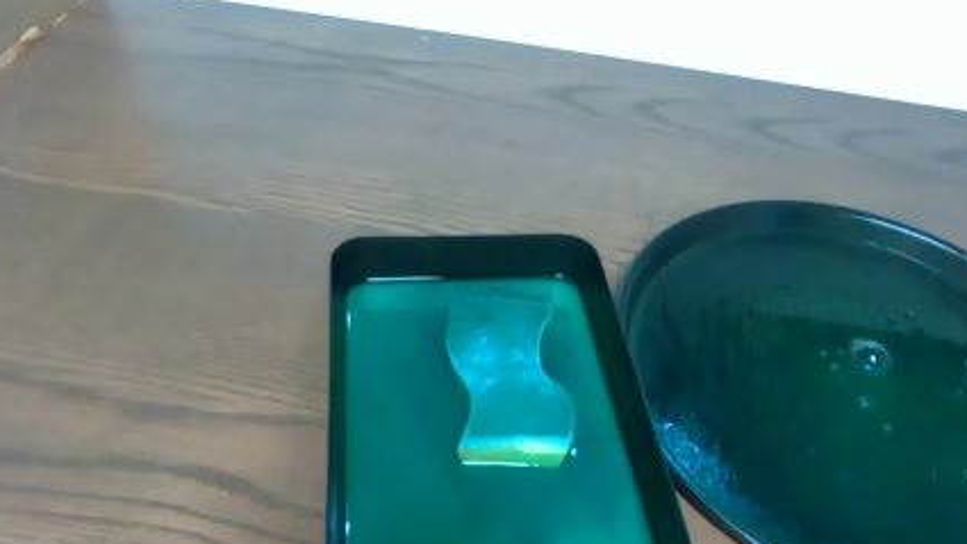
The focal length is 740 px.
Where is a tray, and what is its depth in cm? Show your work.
Position in the image: (365, 458)
Edge pixels: (330, 434), (648, 428)
Apparent size = √((648 - 330)² + (434 - 428)²) = 318 px
Physical size ≈ 19.3 cm
Depth = focal length × physical size / apparent size = 740 × 19.3 / 318 = 44.9 cm
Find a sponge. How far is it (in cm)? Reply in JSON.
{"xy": [506, 378], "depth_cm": 45.8}
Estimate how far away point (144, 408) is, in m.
0.459
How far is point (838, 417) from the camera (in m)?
0.491
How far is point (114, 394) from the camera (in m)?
0.463
